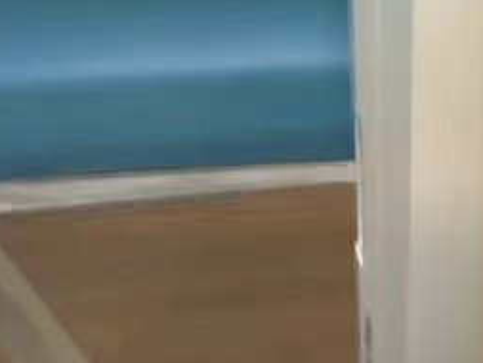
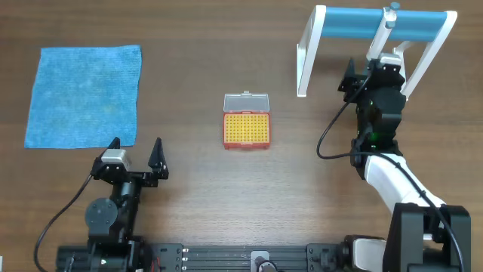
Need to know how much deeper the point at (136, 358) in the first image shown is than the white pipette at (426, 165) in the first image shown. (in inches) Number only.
10.8
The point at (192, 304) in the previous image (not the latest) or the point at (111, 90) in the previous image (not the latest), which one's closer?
point at (111, 90) in the previous image (not the latest)
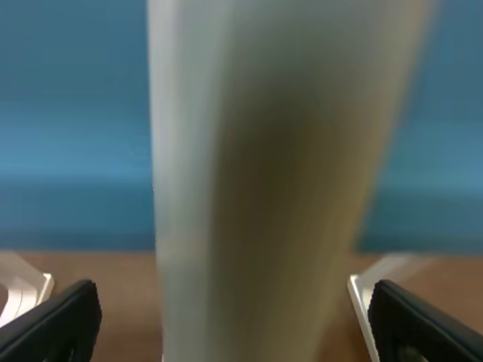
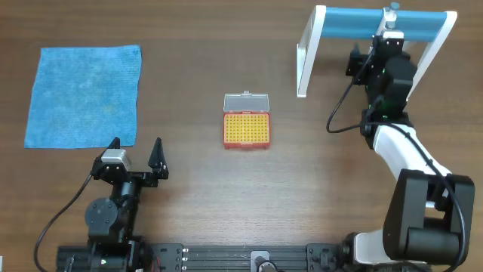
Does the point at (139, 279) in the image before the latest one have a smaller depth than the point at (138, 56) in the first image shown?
no
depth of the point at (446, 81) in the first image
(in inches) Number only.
3.6
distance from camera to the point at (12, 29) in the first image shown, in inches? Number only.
5.0
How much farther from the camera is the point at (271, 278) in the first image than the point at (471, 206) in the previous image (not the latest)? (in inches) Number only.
13.0
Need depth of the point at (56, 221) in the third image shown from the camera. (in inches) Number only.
2.8
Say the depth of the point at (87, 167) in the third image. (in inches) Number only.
2.6
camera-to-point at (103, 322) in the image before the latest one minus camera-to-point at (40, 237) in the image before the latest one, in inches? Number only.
7.7
